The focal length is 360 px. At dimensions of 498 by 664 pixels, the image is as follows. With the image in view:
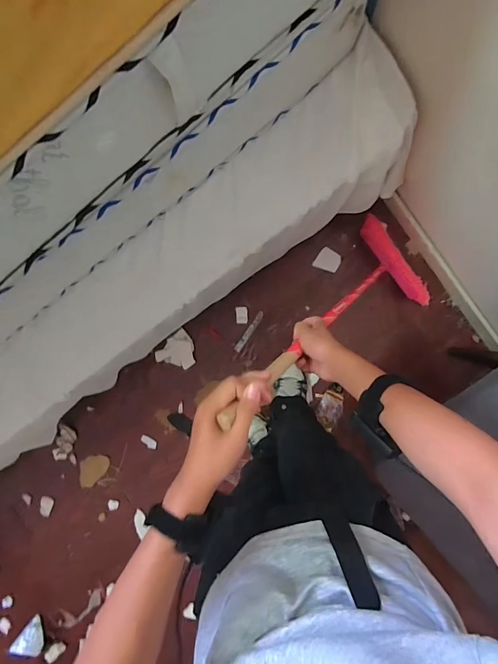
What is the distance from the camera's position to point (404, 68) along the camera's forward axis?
2.666ft

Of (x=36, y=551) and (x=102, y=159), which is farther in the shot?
(x=36, y=551)

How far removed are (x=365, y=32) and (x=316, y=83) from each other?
0.425ft

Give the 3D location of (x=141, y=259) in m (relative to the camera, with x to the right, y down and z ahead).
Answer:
(-0.268, -0.180, 0.908)

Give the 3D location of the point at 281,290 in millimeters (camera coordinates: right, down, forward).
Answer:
(112, -143, 1264)

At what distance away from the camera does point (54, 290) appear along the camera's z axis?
34.20 inches

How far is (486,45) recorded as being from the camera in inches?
26.15

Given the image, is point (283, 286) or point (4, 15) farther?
point (283, 286)

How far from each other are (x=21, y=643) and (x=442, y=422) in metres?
1.743

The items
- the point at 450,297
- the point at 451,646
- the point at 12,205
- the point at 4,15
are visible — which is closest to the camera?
the point at 451,646

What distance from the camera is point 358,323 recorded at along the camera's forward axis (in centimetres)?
128.4

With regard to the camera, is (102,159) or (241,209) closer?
(102,159)

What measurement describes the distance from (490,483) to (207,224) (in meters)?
0.752

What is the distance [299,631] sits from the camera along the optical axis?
0.344m

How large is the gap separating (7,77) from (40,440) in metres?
1.040

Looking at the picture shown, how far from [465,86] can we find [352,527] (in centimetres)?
87.1

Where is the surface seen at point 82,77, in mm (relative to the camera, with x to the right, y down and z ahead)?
(-178, -271, 388)

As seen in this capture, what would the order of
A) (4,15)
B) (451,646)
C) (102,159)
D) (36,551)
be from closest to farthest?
(451,646) → (4,15) → (102,159) → (36,551)

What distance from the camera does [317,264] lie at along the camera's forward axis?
1241 millimetres

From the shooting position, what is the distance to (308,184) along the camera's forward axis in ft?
2.720

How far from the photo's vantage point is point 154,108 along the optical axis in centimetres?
51.2

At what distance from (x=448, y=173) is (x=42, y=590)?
1960 mm

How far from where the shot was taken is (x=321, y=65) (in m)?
0.768
